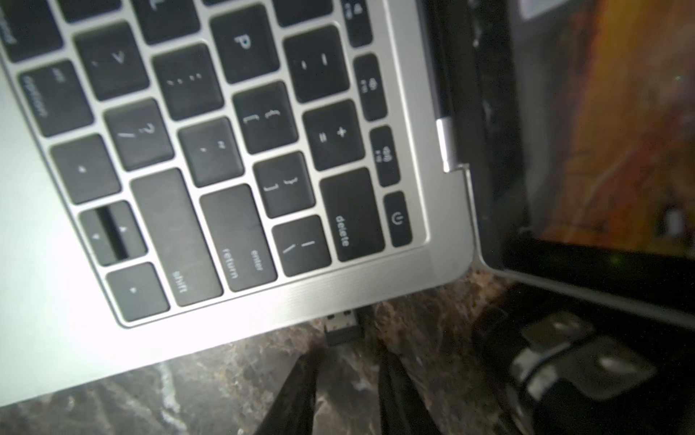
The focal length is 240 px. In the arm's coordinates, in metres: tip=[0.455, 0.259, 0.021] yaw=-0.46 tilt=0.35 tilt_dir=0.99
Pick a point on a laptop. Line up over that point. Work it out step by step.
Laptop: at (266, 165)
Going straight down, the gripper lands at: (345, 358)
Error right in the picture ≈ -0.026 m
Error up in the picture ≈ 0.069 m
Picture right, in the arm's axes = (cos(yaw), sin(yaw)) = (cos(-0.46), sin(-0.46)) = (0.896, -0.444)
Picture up, in the arm's axes = (-sin(yaw), cos(yaw)) = (0.444, 0.896)
Move = error right × picture right + error up × picture up = -0.026 × (0.896, -0.444) + 0.069 × (0.444, 0.896) = (0.007, 0.073) m
New position = tip + move = (0.455, 0.259) + (0.007, 0.073) = (0.462, 0.332) m
Length of the move = √(0.007² + 0.073²) = 0.073 m
Already lined up (within 0.02 m)? 0.073 ≥ 0.02, so no
